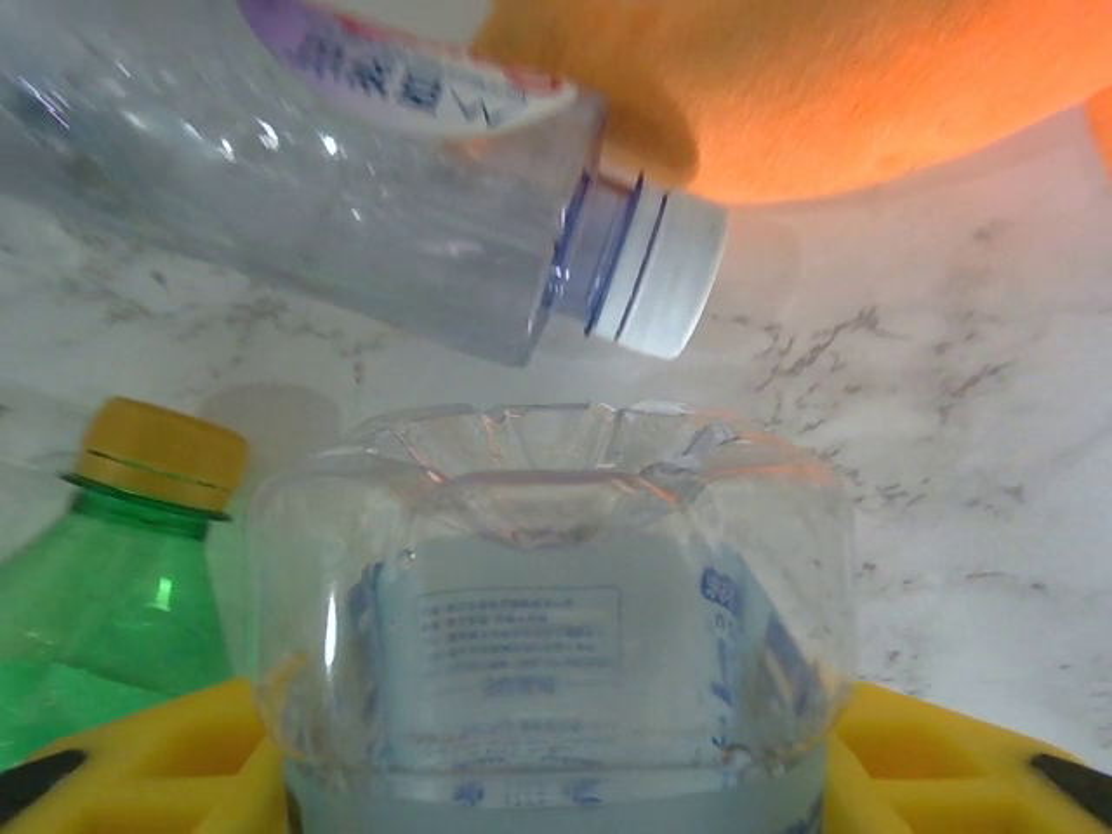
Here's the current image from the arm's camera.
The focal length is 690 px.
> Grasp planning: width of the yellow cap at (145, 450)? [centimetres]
I'd estimate 1.7cm.
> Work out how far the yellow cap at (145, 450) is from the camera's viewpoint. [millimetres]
I'd say 131mm.
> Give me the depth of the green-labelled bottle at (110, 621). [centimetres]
It's roughly 12.7cm from the lens.
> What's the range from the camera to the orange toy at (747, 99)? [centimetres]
The orange toy at (747, 99) sits about 13.4cm away.
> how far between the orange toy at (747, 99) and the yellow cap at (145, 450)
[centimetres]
Roughly 13.6cm.
